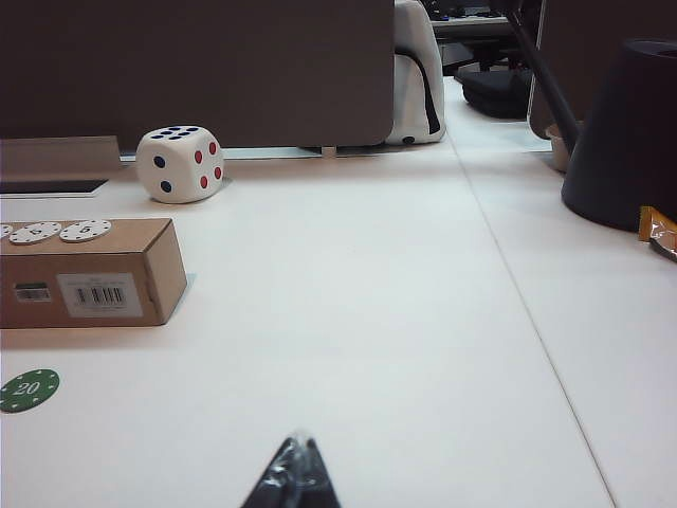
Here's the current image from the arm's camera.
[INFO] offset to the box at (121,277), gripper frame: left: 6.6 inches, then down: 5.1 inches, then forward: 9.5 inches
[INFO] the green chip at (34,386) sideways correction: left: 8.2 inches
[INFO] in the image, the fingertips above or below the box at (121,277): below
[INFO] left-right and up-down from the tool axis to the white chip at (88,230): left: 8.1 inches, then down: 4.3 inches
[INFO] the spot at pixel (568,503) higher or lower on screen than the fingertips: lower
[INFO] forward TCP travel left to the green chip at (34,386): 6.7 inches
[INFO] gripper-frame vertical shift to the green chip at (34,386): down: 6.8 inches
